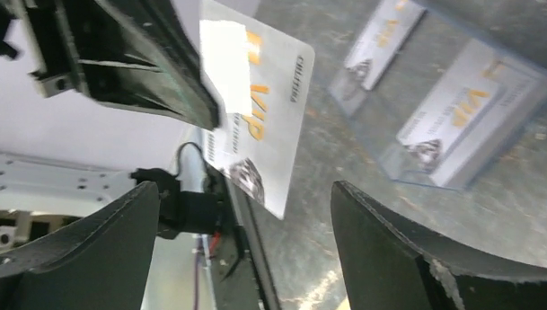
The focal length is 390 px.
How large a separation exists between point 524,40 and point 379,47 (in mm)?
129

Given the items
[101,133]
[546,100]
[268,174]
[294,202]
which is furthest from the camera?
[101,133]

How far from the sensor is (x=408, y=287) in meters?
0.078

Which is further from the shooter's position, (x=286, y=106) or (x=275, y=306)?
(x=275, y=306)

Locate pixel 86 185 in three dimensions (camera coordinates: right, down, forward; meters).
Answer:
(-0.241, 0.039, 0.483)

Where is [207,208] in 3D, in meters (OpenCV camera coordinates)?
(-0.101, 0.079, 0.580)

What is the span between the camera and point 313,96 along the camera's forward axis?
0.450 metres

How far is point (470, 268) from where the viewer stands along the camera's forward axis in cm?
6.9

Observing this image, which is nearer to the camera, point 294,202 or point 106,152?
point 294,202

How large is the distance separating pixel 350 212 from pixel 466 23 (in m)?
0.237

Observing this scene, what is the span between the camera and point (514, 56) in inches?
9.98

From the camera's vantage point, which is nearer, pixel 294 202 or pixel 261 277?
pixel 294 202

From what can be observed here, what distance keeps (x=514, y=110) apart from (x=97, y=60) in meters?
0.231

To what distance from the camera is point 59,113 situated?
2.465 feet

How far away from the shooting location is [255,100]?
0.150 metres

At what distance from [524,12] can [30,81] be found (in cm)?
75.5

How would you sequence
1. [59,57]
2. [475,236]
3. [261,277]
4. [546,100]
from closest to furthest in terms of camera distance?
[59,57], [546,100], [475,236], [261,277]

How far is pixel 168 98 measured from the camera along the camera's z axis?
0.178 m

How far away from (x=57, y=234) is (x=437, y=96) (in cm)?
25.3

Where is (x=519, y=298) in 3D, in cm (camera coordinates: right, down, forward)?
(2.9, 1.7, 4.8)

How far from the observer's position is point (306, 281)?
403 mm

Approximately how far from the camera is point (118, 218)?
99 mm

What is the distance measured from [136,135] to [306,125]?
1.695ft
